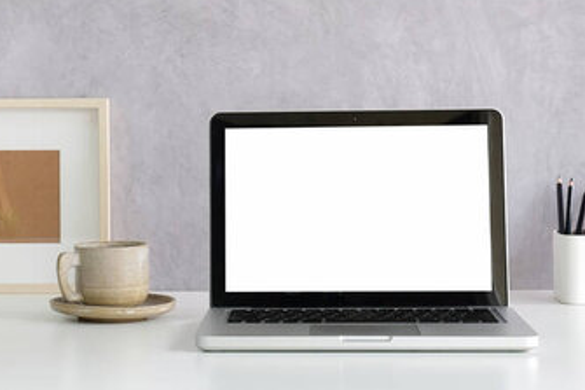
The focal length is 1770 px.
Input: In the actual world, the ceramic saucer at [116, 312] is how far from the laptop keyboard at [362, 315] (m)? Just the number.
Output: 0.26
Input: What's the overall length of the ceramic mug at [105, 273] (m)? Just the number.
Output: 0.10
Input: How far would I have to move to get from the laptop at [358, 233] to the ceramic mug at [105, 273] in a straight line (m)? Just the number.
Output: 0.28
